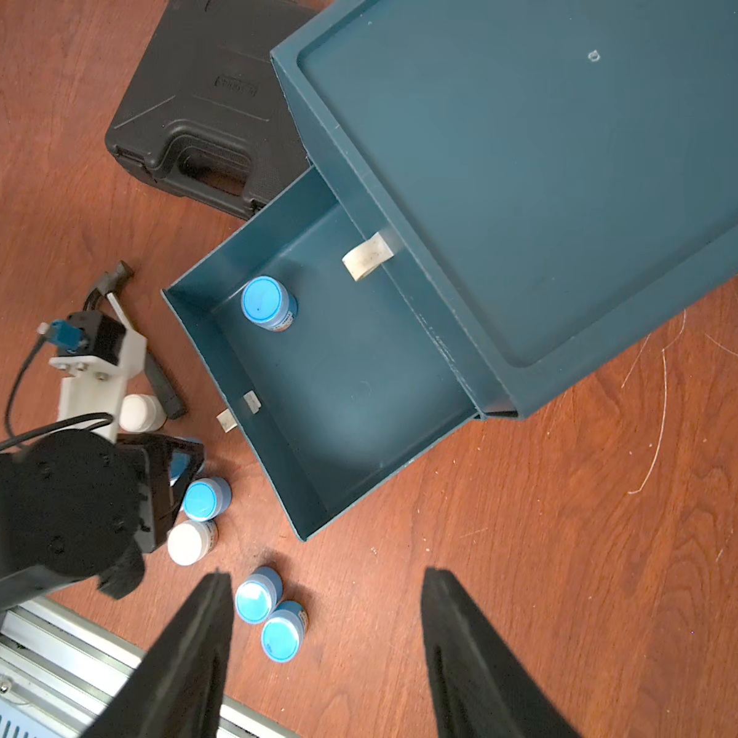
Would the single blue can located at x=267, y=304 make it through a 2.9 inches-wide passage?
Yes.
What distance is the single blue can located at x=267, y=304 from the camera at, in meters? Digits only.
0.314
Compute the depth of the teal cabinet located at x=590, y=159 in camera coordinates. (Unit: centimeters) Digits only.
16.0
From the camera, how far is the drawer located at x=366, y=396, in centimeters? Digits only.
33.0
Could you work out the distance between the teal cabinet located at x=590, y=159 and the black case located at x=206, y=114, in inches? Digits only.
13.1
